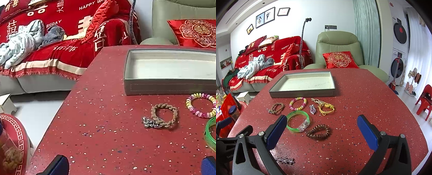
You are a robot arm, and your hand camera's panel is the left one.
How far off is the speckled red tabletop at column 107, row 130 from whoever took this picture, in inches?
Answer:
9.6 inches
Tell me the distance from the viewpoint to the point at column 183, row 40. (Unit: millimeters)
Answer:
911 millimeters
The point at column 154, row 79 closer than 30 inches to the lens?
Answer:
yep
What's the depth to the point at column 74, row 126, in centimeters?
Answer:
26.4 centimeters
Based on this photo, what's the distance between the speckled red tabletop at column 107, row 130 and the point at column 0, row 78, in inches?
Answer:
57.5 inches
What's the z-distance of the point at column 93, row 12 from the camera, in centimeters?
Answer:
147.3 centimeters
